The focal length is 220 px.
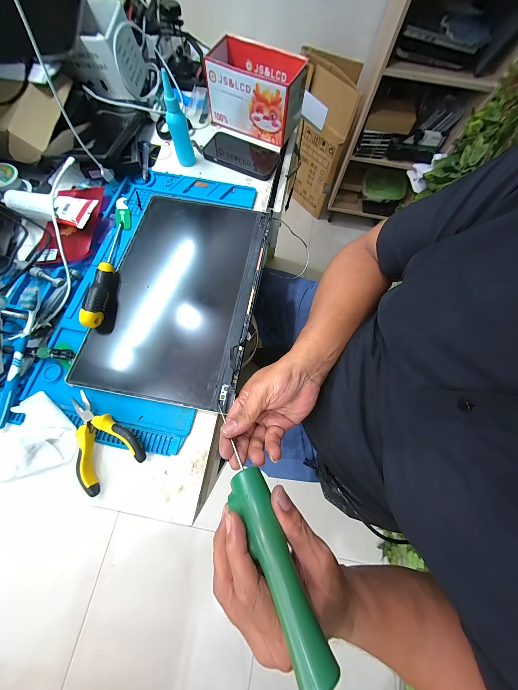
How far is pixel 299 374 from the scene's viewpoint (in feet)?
0.883

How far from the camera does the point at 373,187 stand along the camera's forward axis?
1131mm

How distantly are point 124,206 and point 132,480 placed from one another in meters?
0.448

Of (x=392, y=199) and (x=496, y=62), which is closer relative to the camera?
(x=496, y=62)

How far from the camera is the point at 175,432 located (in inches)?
11.28

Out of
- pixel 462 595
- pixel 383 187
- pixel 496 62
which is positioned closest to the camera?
pixel 462 595

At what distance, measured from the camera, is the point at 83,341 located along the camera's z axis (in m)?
0.318

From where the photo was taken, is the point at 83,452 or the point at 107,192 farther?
the point at 107,192

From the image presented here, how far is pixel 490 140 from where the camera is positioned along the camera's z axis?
0.749 meters

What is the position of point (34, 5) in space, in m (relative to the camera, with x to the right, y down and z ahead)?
(-0.524, -0.792, 0.512)

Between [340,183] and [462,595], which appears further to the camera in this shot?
[340,183]

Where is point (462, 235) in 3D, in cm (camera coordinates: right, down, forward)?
(17.1, -9.2, 18.4)

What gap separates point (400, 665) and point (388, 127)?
1446 millimetres

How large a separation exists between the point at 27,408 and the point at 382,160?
4.788 feet

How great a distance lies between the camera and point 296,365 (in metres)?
0.273

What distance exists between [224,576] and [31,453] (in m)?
0.268

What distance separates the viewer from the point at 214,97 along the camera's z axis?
0.449 m

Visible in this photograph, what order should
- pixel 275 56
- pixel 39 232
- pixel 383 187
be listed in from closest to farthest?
1. pixel 39 232
2. pixel 275 56
3. pixel 383 187

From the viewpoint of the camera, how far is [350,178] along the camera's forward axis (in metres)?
1.138

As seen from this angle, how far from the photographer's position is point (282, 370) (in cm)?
26.8

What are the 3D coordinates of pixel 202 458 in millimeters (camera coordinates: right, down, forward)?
(-73, 145, 281)

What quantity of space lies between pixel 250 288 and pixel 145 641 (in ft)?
4.220

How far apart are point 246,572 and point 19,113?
0.804 meters
